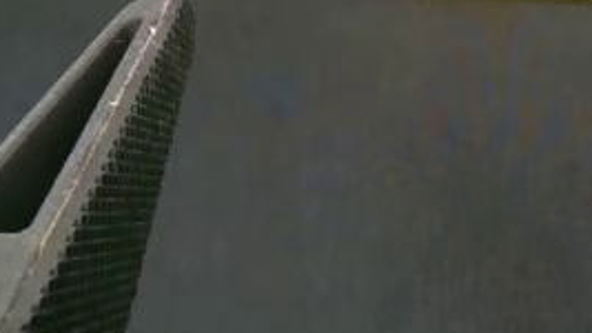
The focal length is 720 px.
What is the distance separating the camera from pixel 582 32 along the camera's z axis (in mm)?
381

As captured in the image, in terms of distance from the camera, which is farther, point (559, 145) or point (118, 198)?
point (559, 145)

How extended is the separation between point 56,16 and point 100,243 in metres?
0.366

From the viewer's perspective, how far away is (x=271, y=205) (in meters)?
0.348

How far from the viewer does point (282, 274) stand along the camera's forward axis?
0.330 meters

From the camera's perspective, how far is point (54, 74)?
40.3 centimetres

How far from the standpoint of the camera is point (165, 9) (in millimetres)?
114

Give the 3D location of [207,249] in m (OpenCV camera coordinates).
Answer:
(-0.039, 0.037, 0.340)

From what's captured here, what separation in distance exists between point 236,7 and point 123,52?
1.040 feet

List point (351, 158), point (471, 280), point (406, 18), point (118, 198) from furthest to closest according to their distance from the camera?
point (406, 18) > point (351, 158) > point (471, 280) > point (118, 198)

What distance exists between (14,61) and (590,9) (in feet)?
1.062

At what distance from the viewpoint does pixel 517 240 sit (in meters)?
0.324

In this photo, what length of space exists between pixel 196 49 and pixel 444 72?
137 millimetres

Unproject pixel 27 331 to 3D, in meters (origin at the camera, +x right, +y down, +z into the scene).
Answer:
(-0.025, 0.016, 0.075)

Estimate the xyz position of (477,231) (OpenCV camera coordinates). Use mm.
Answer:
(84, 30, 328)

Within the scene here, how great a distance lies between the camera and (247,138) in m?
0.369

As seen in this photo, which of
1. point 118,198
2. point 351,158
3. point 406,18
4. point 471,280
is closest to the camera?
point 118,198

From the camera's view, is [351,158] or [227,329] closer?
[227,329]

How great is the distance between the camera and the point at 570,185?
334 mm

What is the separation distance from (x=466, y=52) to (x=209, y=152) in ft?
0.482

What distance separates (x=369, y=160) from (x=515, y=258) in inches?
3.32

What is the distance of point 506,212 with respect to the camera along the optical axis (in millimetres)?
332
